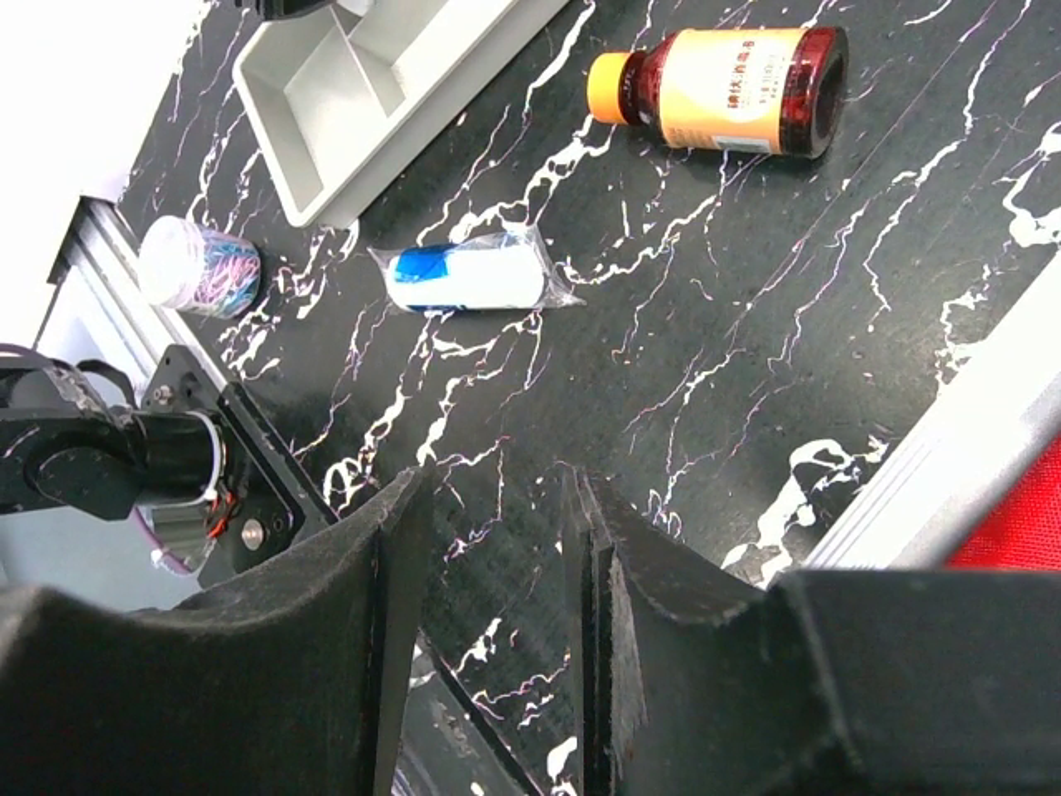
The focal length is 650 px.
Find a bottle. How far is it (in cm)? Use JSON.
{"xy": [713, 90], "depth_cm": 24.3}
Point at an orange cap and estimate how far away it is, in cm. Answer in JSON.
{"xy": [605, 73], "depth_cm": 27.6}
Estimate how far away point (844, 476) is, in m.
0.250
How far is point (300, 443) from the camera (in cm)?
41.8
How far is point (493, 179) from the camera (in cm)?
34.9
